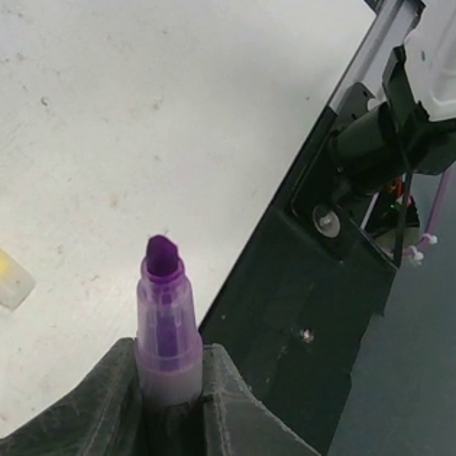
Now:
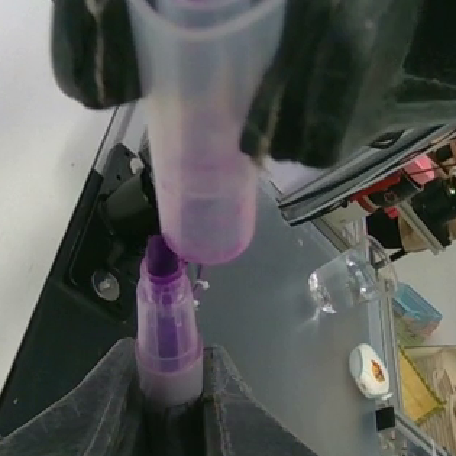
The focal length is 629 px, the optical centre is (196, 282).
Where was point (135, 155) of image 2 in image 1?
[373, 95]
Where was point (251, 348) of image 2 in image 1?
out of view
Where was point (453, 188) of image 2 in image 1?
out of view
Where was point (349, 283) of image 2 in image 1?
out of view
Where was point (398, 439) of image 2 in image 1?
out of view
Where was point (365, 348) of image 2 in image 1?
out of view
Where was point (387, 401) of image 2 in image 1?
out of view
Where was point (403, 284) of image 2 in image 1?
out of view
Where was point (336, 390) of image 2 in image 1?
out of view
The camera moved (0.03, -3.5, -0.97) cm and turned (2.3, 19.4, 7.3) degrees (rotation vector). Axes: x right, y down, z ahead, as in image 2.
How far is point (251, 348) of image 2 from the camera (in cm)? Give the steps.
Match in image 1: out of view, so can't triangulate
Depth ≈ 69.2 cm
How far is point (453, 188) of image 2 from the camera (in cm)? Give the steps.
Match in image 1: out of view, so can't triangulate
Depth ≈ 149.4 cm
